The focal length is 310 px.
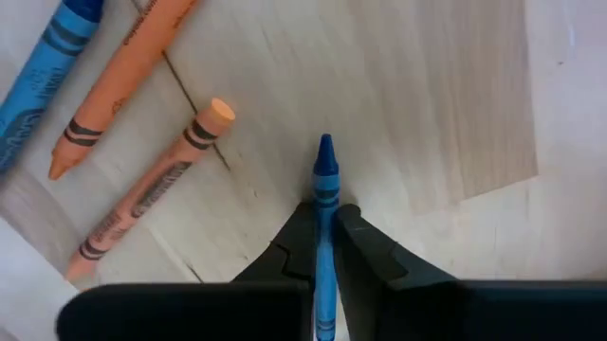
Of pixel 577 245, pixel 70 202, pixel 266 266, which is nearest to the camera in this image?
pixel 266 266

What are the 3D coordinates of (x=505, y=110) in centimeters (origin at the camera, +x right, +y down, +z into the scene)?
(5.5, -1.6, 8.3)

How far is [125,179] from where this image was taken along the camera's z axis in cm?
8.1

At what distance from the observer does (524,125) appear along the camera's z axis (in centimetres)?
8.5

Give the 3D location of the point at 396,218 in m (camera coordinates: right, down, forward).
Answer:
(0.030, 0.016, 0.097)

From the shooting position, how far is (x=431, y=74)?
77 mm

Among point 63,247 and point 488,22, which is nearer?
point 488,22

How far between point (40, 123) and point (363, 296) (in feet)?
0.29

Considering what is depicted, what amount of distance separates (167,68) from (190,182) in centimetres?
2.9

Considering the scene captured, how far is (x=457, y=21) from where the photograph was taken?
0.237ft

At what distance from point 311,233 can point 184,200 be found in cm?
3.7

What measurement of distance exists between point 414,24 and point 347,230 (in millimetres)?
54

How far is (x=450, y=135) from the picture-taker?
0.09 metres

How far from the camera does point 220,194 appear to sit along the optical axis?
8.6cm

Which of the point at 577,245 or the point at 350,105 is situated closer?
the point at 350,105

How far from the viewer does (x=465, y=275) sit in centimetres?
11.0

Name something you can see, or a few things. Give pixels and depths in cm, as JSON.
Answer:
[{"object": "blue crayon", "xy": [324, 218], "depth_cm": 9.1}]

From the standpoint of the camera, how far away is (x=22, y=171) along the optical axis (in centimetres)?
8.1
